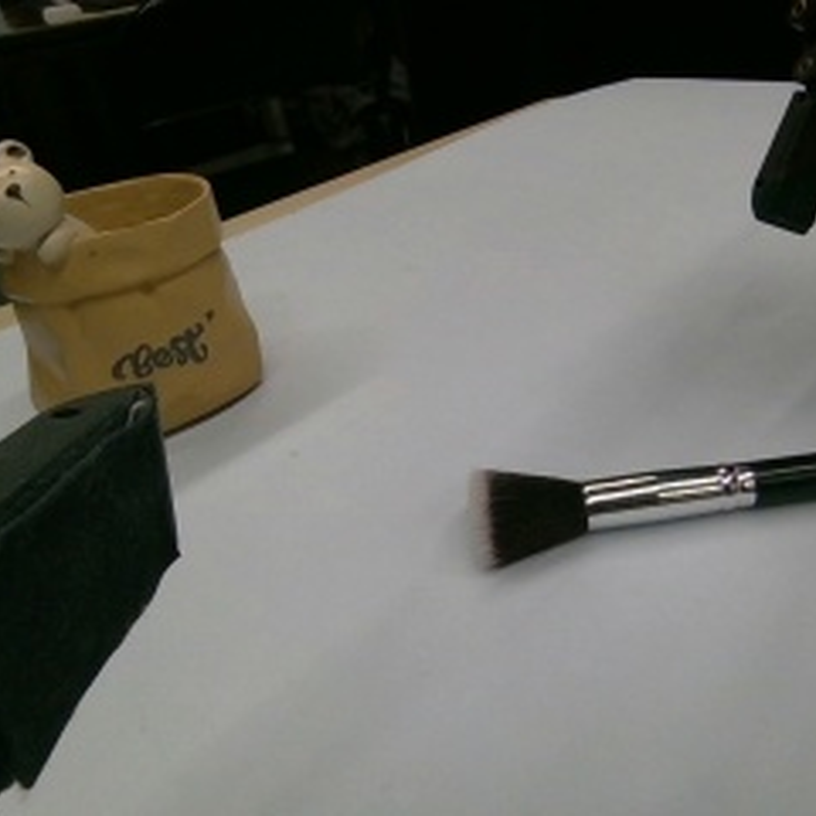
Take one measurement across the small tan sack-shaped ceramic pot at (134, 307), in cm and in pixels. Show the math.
Actual span ≈ 7.6 cm
Edge pixels: (20, 325), (220, 216)
Apparent span = √((220 − 20)² + (325 − 216)²) = 228 px
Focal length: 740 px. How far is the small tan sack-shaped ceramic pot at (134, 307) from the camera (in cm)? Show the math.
Distance = focal length × actual span / apparent span = 740 × 7.6 / 228 = 24.7 cm
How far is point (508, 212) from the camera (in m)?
0.431
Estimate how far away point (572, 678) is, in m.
0.170
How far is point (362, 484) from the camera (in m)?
0.238
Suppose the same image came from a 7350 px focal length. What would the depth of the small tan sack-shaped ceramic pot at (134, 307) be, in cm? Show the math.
Distance = focal length × actual span / apparent span = 7350 × 7.6 / 228 = 245.0 cm
